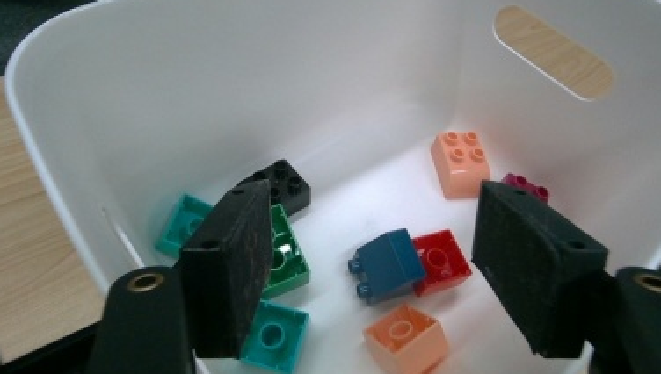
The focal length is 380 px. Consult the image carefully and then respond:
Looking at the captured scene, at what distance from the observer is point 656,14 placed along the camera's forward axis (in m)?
0.184

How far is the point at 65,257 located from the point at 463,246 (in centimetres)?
25.5

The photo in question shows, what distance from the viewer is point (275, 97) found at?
0.230 meters

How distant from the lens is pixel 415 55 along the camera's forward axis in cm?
28.3

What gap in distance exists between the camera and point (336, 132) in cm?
29.2

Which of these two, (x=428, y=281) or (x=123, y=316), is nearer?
(x=123, y=316)

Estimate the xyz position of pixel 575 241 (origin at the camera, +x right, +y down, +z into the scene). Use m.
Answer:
(0.047, 0.010, 0.071)

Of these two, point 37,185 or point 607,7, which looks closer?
point 607,7

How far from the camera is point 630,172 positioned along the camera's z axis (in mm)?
209

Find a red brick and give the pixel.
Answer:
(442, 260)

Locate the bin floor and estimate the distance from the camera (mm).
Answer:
(378, 188), 279 mm

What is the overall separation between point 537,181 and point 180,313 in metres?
0.282

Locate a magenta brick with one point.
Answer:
(524, 187)

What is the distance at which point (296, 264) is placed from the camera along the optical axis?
0.217 m

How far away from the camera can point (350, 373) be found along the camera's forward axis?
0.212 metres

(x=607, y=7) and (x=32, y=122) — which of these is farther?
(x=607, y=7)

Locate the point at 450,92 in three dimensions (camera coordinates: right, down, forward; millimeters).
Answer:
(96, -76, 303)

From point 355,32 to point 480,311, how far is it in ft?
0.624

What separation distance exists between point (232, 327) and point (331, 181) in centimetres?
20.5

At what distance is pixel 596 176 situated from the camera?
234 millimetres
